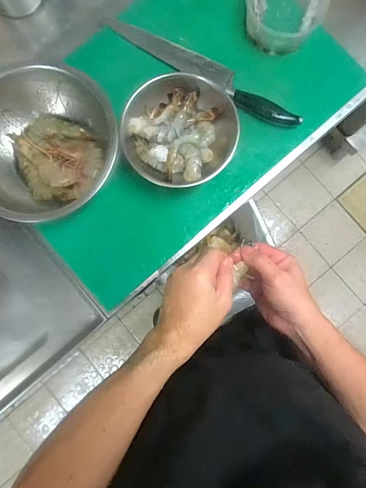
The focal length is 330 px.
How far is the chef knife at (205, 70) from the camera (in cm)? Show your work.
Edges: (119, 20), (297, 126)
True span across the view ~ 34.2 cm
Span in pixels = sqrt((297 - 119)**2 + (126 - 20)**2) = 207 px
Distance from the camera = focal length * true span / span in pixels = 330 * 34.2 / 207 = 54.5 cm
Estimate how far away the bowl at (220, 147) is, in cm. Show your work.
Edges: (119, 129), (240, 129)
True span across the view ~ 18.7 cm
Span in pixels = 240 - 119 = 121 px
Distance from the camera = focal length * true span / span in pixels = 330 * 18.7 / 121 = 51.0 cm
